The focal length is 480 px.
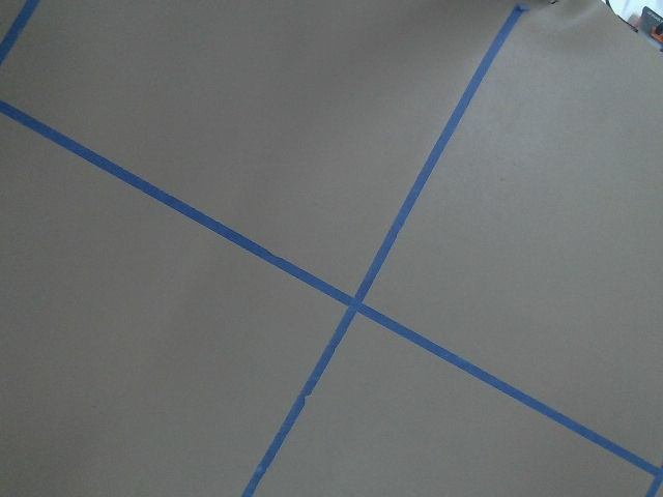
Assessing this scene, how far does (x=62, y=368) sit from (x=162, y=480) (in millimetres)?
142

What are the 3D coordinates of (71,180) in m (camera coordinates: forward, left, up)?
(0.445, 0.240, 0.065)

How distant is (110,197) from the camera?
1.475 feet

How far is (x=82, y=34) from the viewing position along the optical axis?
17.53 inches

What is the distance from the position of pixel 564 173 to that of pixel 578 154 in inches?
1.02

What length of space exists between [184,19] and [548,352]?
496 mm

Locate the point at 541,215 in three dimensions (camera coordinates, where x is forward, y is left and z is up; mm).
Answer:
(506, -220, 37)

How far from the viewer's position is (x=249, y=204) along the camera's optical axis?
46.7 cm

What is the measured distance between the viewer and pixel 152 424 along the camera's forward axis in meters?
0.456

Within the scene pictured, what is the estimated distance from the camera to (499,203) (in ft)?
1.641

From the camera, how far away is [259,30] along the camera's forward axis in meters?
0.467

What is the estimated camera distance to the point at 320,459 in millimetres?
478

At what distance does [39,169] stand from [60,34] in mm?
126

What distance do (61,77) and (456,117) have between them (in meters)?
0.381

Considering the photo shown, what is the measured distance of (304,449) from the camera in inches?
18.72

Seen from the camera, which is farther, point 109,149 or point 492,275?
point 492,275

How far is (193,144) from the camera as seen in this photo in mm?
460

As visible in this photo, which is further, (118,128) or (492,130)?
(492,130)

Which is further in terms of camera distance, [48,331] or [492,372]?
[492,372]

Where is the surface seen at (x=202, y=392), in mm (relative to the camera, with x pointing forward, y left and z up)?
(462, 124, -136)

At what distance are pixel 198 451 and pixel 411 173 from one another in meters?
0.344
